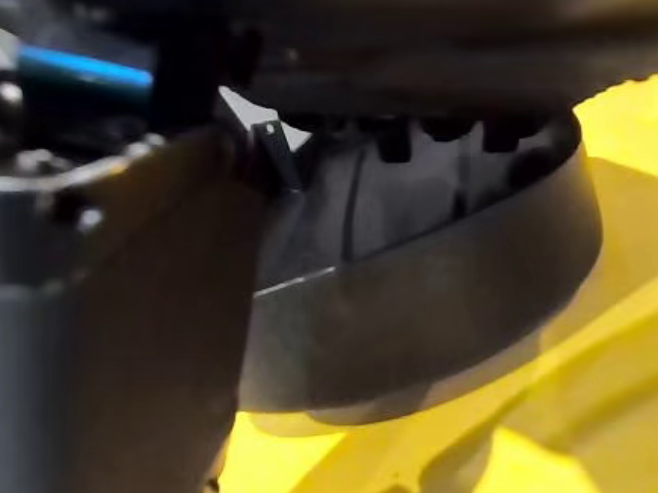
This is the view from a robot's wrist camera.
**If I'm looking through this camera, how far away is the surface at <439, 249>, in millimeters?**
In camera coordinates, the surface at <439, 249> has a depth of 107 millimeters.

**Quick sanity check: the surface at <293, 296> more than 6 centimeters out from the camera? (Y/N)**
Y

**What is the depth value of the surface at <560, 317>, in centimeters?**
In this image, the depth of the surface at <560, 317> is roughly 13.8 centimeters.

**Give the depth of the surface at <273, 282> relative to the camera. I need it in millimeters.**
From the viewpoint of this photo, the surface at <273, 282> is 106 millimeters away.

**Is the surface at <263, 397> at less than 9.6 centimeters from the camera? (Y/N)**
N

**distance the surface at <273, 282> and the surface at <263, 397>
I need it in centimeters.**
The surface at <263, 397> lies at a distance from the surface at <273, 282> of about 3.6 centimeters.

